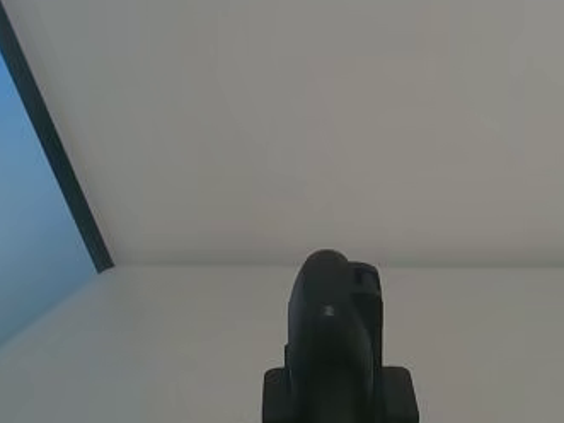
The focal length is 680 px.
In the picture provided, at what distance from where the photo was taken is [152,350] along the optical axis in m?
0.63

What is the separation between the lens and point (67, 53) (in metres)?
0.75

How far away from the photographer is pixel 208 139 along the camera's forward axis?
0.71 meters

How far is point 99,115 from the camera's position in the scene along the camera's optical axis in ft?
2.54

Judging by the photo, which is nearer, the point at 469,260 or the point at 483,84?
the point at 483,84

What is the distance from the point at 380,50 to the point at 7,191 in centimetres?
47.4

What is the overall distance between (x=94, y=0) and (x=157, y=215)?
24.5 centimetres

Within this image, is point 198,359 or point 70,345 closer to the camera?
point 198,359

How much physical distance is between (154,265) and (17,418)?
0.981 ft

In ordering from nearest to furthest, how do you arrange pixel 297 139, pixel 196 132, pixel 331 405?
1. pixel 331 405
2. pixel 297 139
3. pixel 196 132

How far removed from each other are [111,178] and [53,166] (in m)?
0.08

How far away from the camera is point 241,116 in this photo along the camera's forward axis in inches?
26.71

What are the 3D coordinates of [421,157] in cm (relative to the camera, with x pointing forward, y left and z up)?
(60.3, -12.6, 4.8)

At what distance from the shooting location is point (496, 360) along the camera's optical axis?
47.1cm

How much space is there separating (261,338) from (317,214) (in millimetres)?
155

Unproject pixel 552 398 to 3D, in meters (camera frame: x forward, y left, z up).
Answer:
(0.422, -0.175, -0.121)

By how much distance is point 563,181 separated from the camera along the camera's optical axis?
0.55 metres

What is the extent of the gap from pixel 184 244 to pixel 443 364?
15.73 inches

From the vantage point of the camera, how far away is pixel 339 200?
66.7 cm

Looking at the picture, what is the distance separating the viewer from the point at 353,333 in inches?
5.89

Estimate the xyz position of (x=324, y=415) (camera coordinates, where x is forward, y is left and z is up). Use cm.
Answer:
(15.2, -1.0, -4.7)

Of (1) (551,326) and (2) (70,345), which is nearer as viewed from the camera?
(1) (551,326)

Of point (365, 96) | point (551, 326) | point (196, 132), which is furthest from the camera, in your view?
point (196, 132)
